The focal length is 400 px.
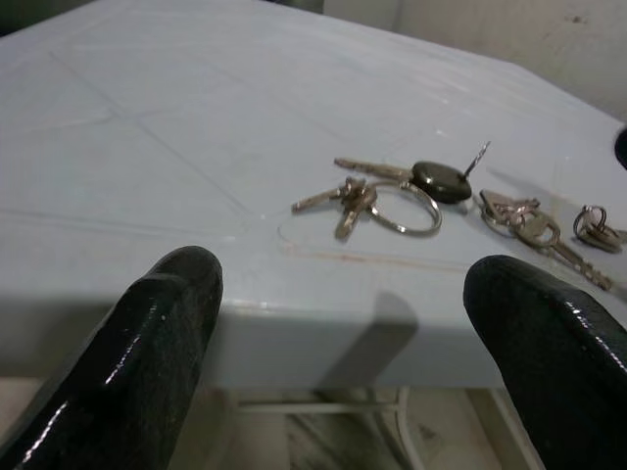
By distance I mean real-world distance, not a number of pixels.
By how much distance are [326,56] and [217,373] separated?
1.372 ft

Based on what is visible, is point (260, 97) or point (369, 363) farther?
point (260, 97)

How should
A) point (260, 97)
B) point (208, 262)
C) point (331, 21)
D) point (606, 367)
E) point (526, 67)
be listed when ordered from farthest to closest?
1. point (526, 67)
2. point (331, 21)
3. point (260, 97)
4. point (208, 262)
5. point (606, 367)

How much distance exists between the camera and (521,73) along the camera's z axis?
0.79m

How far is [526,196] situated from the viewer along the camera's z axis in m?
0.26

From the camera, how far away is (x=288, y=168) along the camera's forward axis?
0.21 m

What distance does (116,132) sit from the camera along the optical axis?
0.641 feet

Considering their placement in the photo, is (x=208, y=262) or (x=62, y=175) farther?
(x=62, y=175)

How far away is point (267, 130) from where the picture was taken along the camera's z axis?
0.791 feet

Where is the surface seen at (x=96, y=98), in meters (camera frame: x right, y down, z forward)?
(-0.127, -0.077, 0.223)

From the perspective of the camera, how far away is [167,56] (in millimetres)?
318

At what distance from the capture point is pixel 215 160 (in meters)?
0.20

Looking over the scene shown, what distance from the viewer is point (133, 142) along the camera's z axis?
0.19m

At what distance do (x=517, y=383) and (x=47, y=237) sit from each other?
5.53 inches

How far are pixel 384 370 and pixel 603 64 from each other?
3.157 ft

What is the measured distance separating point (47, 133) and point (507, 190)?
0.26m

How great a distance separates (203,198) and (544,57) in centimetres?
101.4

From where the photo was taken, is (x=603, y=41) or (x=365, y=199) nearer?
(x=365, y=199)

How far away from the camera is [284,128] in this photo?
24.9cm

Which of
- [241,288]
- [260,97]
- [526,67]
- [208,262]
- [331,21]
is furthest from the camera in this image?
[526,67]

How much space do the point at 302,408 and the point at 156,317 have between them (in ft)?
2.88

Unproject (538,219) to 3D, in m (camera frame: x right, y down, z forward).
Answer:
(0.125, -0.008, 0.224)

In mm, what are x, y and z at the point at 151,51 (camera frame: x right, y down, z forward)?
(-137, -150, 321)
